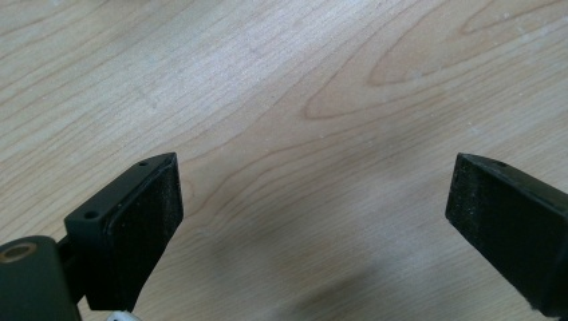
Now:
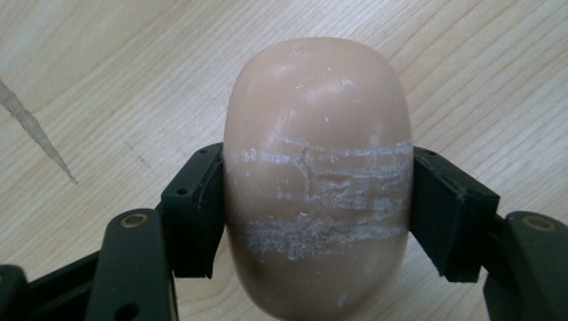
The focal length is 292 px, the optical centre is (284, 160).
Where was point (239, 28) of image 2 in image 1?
out of view
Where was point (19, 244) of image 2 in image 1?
out of view
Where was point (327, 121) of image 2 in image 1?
out of view
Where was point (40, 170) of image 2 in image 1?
out of view
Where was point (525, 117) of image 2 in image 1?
out of view
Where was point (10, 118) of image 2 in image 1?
out of view
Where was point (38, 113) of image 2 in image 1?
out of view
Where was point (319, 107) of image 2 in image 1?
out of view
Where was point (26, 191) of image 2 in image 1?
out of view
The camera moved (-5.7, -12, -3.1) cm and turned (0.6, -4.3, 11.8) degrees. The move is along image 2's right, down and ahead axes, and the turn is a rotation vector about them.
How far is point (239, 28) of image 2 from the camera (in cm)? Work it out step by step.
Same point in image 1: out of view, so can't triangulate
Depth ≈ 13.2 cm
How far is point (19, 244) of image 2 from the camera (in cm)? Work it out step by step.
Same point in image 1: out of view, so can't triangulate
Depth ≈ 15.3 cm
